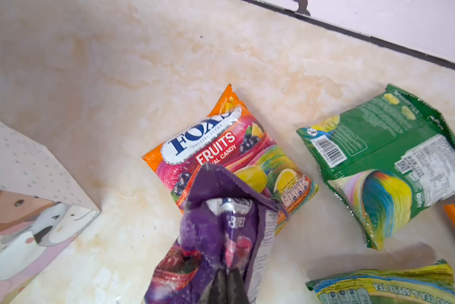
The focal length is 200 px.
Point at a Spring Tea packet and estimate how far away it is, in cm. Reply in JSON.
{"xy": [393, 159], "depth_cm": 20.2}
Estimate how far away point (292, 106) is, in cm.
26.3
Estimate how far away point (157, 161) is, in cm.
20.4
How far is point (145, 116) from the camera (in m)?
0.257
